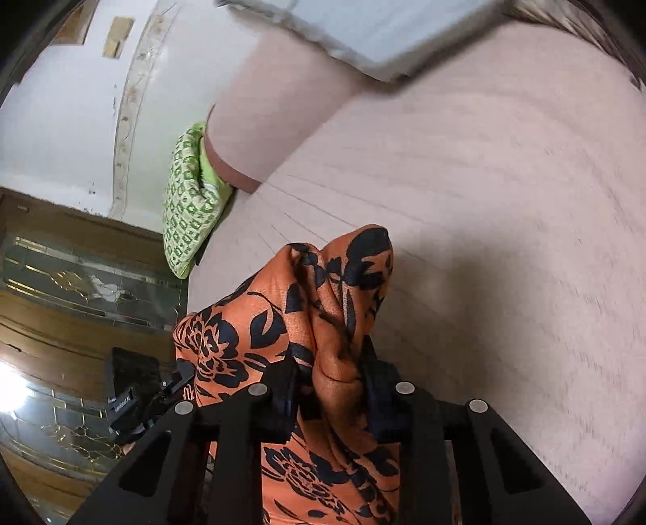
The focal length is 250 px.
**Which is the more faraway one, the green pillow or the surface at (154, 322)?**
The surface at (154, 322).

